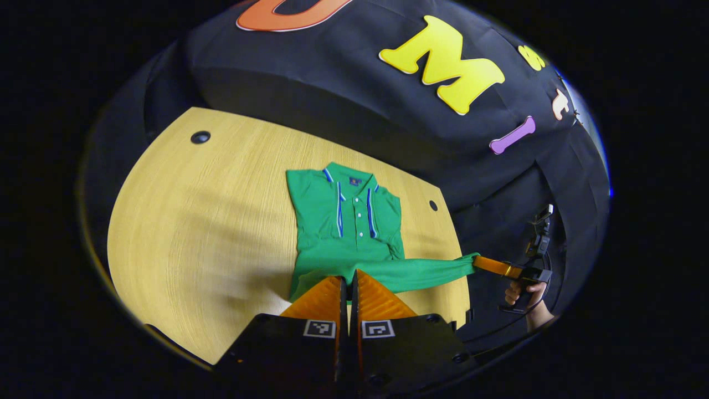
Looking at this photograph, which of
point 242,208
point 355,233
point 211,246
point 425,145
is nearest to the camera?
point 211,246

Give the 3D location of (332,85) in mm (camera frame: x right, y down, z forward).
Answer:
(-51, -338, 355)

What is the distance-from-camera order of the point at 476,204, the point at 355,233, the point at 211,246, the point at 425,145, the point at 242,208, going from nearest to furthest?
the point at 211,246 < the point at 242,208 < the point at 355,233 < the point at 425,145 < the point at 476,204

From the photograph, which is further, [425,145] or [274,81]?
[425,145]

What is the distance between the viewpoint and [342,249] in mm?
364

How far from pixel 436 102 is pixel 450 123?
11.1 cm

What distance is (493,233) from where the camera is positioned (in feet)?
2.609

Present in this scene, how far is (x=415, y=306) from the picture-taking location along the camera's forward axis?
14.75 inches

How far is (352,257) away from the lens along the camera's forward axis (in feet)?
1.195

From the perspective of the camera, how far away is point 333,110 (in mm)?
436

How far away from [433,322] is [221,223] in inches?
13.66

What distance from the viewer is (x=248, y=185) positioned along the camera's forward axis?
13.28 inches

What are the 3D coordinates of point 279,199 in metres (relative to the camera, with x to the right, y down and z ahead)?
(-0.158, -0.009, 0.360)

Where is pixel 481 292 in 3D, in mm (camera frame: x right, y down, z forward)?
(927, 735, 858)

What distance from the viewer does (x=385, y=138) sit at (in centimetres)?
54.9

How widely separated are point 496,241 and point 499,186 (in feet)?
1.250

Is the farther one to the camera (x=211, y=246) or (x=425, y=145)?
(x=425, y=145)

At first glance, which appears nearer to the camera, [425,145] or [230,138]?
[230,138]

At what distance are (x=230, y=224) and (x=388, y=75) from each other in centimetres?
52.3

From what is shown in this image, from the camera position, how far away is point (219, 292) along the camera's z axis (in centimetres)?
18.9

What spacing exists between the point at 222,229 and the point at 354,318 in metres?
0.300

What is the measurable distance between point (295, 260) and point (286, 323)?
260 millimetres

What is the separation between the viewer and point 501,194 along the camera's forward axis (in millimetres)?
775
